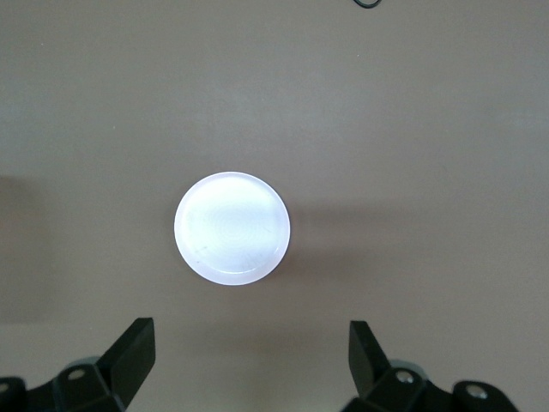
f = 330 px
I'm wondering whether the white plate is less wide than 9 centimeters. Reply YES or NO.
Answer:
NO
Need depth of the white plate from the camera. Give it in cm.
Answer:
~54.2 centimeters
